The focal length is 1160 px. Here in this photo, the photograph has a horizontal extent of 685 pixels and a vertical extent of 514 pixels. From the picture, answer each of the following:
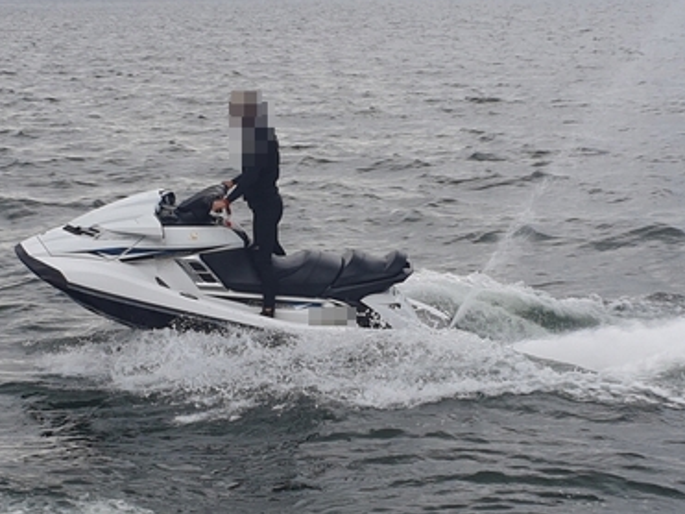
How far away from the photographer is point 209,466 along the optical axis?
830 cm

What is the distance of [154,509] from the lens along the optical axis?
758 centimetres

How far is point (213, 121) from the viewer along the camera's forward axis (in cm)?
3162

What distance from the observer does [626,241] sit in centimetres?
1597

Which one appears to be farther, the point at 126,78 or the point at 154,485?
the point at 126,78

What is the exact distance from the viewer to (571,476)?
813 cm

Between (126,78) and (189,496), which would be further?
(126,78)

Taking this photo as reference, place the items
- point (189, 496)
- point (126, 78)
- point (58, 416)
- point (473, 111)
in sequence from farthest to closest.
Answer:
point (126, 78), point (473, 111), point (58, 416), point (189, 496)

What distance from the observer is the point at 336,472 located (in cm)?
825

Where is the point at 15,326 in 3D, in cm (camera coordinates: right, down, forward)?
(-338, 72, 1197)

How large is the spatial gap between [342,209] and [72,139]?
11.2 m

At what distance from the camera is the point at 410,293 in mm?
11741

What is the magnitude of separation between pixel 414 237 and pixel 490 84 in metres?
26.2

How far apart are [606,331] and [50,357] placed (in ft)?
17.4

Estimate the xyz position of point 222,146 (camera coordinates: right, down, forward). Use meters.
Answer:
(-2.70, -2.47, 26.16)

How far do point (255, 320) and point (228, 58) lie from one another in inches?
2120

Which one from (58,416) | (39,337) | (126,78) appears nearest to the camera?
(58,416)

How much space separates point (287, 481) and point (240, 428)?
3.47ft

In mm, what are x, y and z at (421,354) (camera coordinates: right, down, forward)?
(708, 865, 10279)

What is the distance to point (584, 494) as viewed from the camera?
25.7 ft

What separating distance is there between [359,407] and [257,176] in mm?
2140

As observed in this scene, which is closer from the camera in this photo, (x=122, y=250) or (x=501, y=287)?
(x=122, y=250)

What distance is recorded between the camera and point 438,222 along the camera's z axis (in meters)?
17.5
